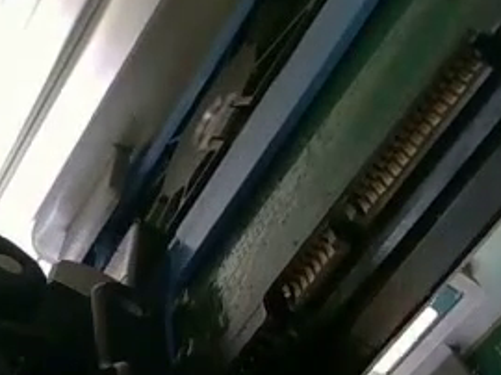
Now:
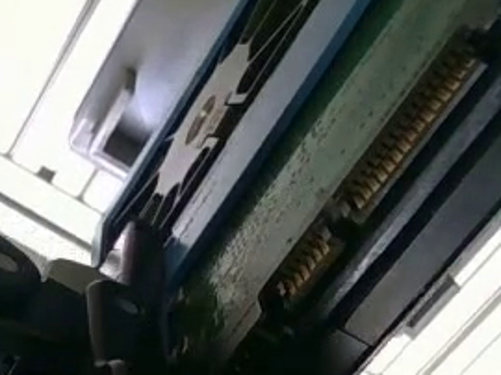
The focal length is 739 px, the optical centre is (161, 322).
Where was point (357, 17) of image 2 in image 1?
moved
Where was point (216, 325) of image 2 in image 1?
moved
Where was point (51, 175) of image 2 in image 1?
hidden
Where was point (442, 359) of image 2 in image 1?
out of view
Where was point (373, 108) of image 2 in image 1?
moved
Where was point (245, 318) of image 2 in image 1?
moved
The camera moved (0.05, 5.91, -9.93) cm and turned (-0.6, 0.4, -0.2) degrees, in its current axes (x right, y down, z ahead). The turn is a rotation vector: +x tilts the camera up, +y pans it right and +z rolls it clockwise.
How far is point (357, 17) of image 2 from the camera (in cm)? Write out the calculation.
Same point in image 1: it moved, so can't triangulate
Depth ≈ 12.1 cm
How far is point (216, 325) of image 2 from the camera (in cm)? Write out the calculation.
Same point in image 1: it moved, so can't triangulate
Depth ≈ 12.2 cm
